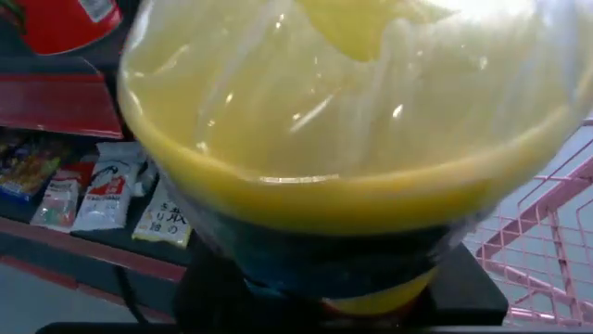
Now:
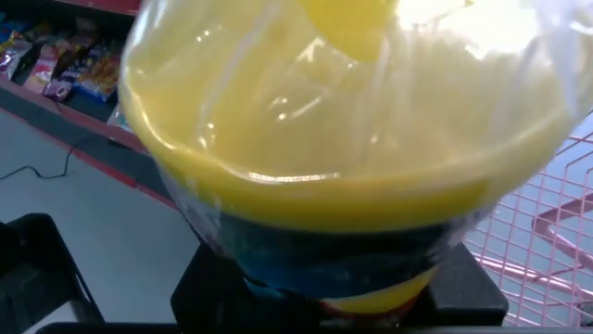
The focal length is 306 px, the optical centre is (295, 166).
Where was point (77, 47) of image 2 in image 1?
[2, 148]
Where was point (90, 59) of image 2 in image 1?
[15, 159]
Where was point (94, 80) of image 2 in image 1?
[17, 180]
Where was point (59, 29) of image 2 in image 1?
out of view
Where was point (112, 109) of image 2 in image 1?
[37, 207]
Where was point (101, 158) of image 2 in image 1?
[35, 261]
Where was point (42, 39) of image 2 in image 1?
out of view
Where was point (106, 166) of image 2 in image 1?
[40, 270]
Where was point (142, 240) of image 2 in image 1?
out of view
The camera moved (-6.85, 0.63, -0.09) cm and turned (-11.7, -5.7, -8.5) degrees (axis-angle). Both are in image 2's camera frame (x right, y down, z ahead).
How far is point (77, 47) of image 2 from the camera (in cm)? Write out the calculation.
In image 1: (2, 148)
Lens distortion: small
With the camera's turn undone = (2, 148) rotated by (11.7, 5.7, 8.5) degrees = (54, 48)
Parallax in x = 54 - 77 = -23 px
Pixels from centre = 54 - 295 = -241 px
Depth = (focal length * move right - pixels from centre * move ahead) / parallax = (306 * (-6.85) - (-241) * (-0.09)) / (-23) = (-2096.1 - 21.69) / (-23) = -2117.79 / (-23) = 92.1 cm
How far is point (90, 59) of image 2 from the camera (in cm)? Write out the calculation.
In image 1: (15, 159)
Lens distortion: small
With the camera's turn undone = (15, 159) rotated by (11.7, 5.7, 8.5) degrees = (66, 61)
Parallax in x = 66 - 90 = -24 px
Pixels from centre = 66 - 295 = -229 px
Depth = (focal length * move right - pixels from centre * move ahead) / parallax = (306 * (-6.85) - (-229) * (-0.09)) / (-24) = (-2096.1 - 20.61) / (-24) = -2116.71 / (-24) = 88.2 cm
